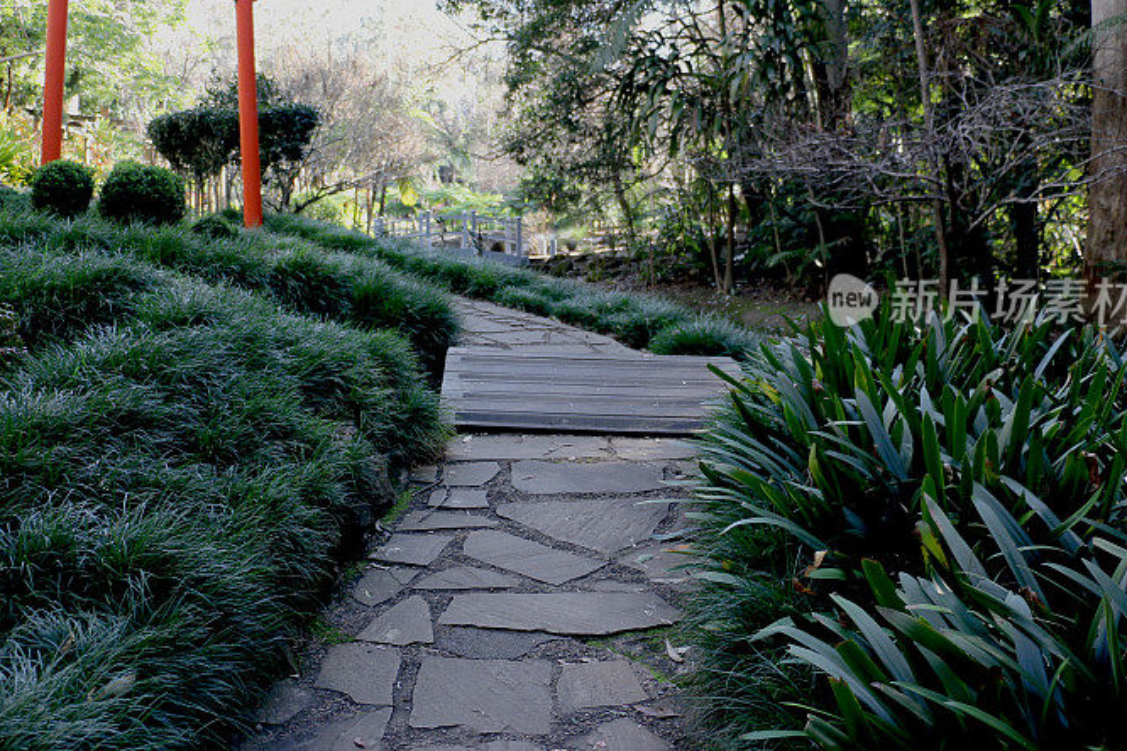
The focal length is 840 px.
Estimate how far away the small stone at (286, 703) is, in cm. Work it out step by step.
Endpoints: (258, 724), (305, 687)
Physical span ≈ 12.3 cm
Span in the image = sqrt((305 - 258)^2 + (724 - 687)^2) = 60 px
Distance from the camera = focal length * physical span / span in the image = 840 * 12.3 / 60 = 172.2 cm
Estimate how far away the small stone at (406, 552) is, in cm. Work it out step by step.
Endpoints: (370, 556), (452, 537)
Physical span ≈ 24.6 cm
Span in the image = sqrt((452 - 370)^2 + (556 - 537)^2) = 84 px
Distance from the camera = focal length * physical span / span in the image = 840 * 24.6 / 84 = 246.0 cm
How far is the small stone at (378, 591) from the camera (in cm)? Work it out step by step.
Endpoints: (354, 587), (403, 587)
Physical span ≈ 12.9 cm
Span in the image = 403 - 354 = 49 px
Distance from the camera = focal length * physical span / span in the image = 840 * 12.9 / 49 = 221.1 cm
